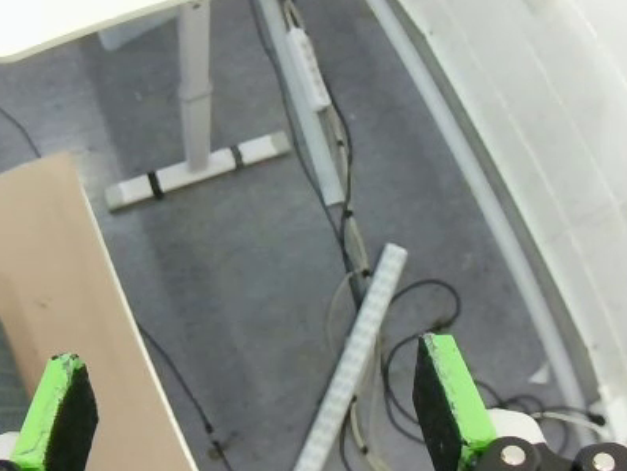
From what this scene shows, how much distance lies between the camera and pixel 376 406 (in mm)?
1433

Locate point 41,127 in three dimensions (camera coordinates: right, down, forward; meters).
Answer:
(-0.750, -0.304, 1.460)

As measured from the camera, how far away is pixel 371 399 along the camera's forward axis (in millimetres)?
1436

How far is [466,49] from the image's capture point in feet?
4.991

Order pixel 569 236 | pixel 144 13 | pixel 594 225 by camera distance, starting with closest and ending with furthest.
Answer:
pixel 144 13 → pixel 594 225 → pixel 569 236

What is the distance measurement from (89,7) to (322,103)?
40.68 inches

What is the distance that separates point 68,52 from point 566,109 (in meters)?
1.363

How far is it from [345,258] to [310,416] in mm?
418

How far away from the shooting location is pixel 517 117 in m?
1.444

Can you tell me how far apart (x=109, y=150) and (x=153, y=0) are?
94.2 cm

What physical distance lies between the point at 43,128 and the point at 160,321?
0.634 m

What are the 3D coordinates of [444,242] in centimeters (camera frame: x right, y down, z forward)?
(36.5, 2.0, 157.7)

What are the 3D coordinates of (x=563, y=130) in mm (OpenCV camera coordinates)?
(604, -251, 1289)

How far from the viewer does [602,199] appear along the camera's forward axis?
1.251 m

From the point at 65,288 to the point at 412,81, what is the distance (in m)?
1.406

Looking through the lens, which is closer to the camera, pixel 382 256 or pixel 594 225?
pixel 594 225

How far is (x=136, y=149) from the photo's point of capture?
4.909ft

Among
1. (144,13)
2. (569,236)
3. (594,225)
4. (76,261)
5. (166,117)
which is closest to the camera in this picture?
(76,261)

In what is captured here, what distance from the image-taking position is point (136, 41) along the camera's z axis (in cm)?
157.6

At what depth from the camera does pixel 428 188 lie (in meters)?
1.607

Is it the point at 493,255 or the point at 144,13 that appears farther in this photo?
the point at 493,255

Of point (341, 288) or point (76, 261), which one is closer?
point (76, 261)

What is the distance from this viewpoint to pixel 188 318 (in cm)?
140.7
